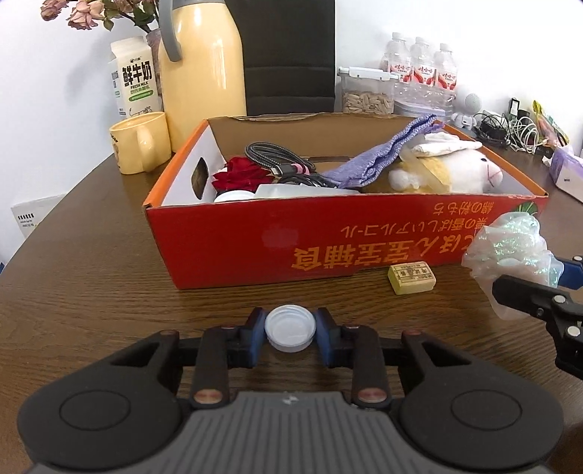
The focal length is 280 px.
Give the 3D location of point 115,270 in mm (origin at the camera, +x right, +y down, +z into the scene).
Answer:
(-157, 29, 212)

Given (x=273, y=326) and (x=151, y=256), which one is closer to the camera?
(x=273, y=326)

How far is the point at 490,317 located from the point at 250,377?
6.92 inches

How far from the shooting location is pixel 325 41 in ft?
1.419

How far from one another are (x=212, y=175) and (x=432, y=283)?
0.808 feet

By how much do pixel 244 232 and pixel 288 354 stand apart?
7.7 cm

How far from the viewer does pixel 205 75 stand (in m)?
0.350

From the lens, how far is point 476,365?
63mm

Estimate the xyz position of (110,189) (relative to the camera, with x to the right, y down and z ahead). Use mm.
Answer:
(-265, -71, 344)

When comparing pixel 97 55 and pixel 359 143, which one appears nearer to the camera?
pixel 359 143

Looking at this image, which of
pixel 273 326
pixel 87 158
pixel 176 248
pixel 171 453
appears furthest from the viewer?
pixel 87 158

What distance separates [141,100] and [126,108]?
0.108ft

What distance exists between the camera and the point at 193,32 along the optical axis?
0.306 m

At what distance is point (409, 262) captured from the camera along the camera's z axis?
0.199m

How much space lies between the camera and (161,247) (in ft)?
0.545

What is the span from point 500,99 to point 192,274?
35.05 inches

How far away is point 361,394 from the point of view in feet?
0.197

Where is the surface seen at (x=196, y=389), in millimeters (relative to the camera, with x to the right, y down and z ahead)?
(-24, 39, 61)

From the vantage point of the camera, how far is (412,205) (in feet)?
0.536

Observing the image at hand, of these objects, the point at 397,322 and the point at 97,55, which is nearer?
the point at 397,322

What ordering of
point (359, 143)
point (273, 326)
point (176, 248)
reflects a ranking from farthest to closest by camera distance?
point (359, 143)
point (176, 248)
point (273, 326)

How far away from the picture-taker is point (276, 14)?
1.330 feet

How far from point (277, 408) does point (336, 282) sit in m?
0.150
